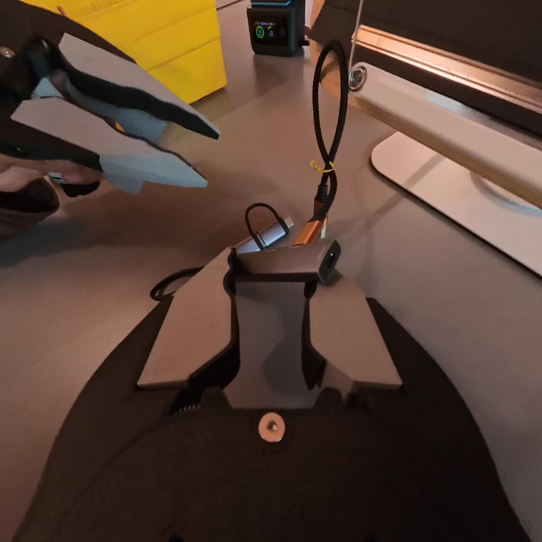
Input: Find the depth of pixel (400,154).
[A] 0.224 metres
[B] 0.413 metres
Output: A
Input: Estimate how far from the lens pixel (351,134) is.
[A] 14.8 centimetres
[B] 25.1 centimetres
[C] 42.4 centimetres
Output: B
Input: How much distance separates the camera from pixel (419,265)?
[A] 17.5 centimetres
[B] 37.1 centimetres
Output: A
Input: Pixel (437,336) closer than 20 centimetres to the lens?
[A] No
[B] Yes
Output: B
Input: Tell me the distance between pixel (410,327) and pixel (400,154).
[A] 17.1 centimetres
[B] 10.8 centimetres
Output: A
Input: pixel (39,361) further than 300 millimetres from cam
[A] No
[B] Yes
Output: A
